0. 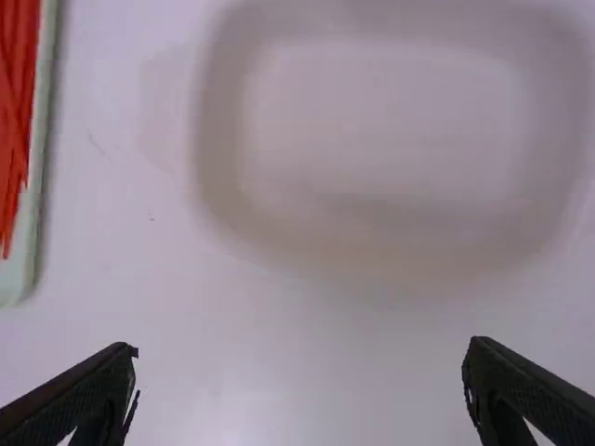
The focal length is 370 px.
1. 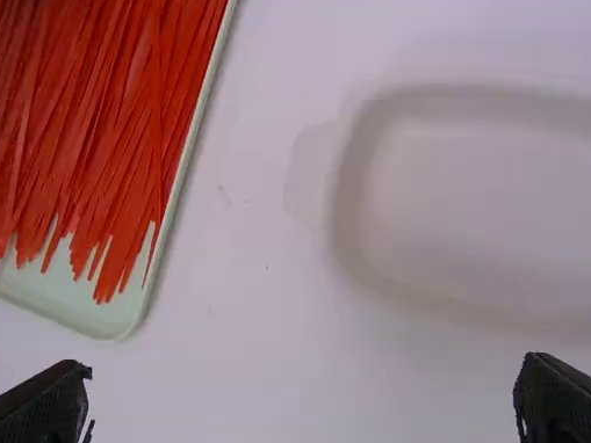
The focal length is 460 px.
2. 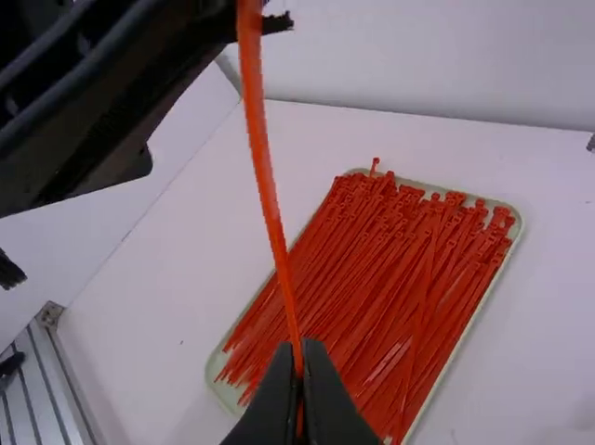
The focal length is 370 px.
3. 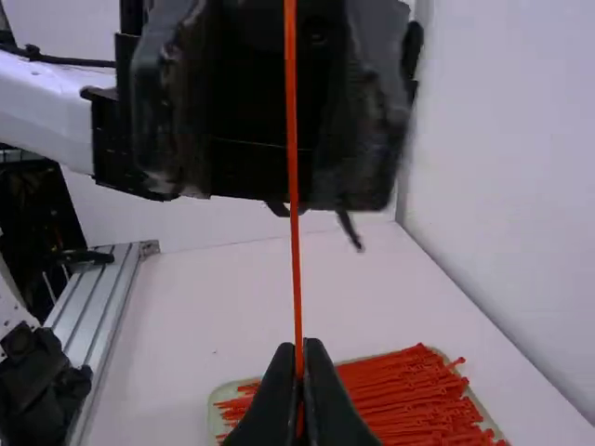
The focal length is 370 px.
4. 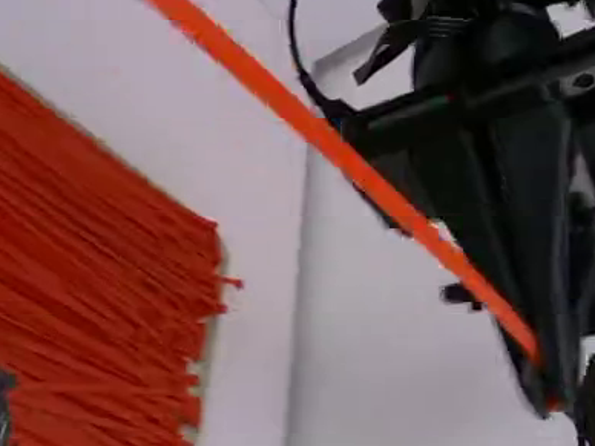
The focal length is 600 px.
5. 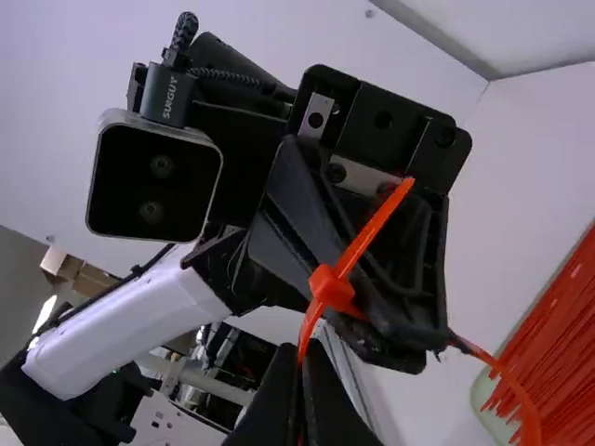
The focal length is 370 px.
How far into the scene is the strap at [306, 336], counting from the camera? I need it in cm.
8.6
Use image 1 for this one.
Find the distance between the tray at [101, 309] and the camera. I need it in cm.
34.3
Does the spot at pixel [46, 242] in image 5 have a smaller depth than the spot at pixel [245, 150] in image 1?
No.
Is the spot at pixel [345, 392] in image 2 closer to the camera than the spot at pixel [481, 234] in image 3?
Yes.
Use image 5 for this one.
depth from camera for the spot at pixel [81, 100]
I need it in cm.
71.8
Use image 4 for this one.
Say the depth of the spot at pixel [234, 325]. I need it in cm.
60.4
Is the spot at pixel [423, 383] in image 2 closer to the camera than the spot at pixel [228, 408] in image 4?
Yes.
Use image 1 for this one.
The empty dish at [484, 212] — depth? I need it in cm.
27.5
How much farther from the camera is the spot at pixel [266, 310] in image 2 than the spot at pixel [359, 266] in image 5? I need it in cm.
40.3
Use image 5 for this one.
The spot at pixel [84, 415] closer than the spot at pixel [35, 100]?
Yes.
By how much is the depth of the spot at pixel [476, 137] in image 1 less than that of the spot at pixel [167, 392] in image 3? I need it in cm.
26.0
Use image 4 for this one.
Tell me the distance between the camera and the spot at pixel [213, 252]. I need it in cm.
59.6
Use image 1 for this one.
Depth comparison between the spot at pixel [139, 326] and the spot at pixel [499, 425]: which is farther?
spot at pixel [139, 326]
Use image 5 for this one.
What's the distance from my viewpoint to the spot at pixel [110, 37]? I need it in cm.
69.1
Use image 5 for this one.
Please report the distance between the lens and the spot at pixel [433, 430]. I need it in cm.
49.8
